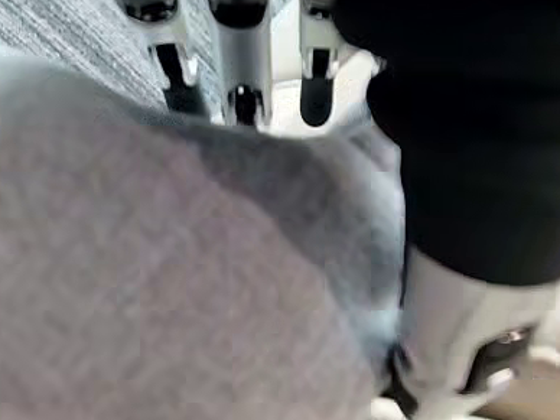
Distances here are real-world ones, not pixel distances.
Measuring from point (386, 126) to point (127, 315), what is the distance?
0.05 meters

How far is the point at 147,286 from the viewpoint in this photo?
0.08 meters

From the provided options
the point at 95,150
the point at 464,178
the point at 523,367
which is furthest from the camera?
the point at 523,367

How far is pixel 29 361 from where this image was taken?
0.07 m

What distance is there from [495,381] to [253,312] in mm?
45

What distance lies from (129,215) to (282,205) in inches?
1.11

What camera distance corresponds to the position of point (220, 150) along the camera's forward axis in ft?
0.28

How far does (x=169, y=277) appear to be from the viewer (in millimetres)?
78

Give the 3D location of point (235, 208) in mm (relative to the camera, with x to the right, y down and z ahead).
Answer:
(-8, 0, 83)

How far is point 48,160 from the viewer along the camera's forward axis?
7.5 cm

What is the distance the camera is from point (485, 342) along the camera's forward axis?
7.1 centimetres

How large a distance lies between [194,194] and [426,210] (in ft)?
0.14

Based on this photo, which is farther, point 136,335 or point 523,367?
point 523,367

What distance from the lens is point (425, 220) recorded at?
66 millimetres

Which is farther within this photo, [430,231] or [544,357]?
[544,357]

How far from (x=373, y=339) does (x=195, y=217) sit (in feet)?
0.14

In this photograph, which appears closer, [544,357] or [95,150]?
[95,150]

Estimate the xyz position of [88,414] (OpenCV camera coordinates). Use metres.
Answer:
(-0.030, 0.033, 0.070)

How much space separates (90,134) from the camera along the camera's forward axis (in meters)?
0.08

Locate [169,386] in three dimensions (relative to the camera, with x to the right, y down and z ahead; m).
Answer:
(-0.018, 0.029, 0.072)

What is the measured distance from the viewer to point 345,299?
0.08m

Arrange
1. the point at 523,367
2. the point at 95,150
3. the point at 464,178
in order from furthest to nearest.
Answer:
1. the point at 523,367
2. the point at 95,150
3. the point at 464,178
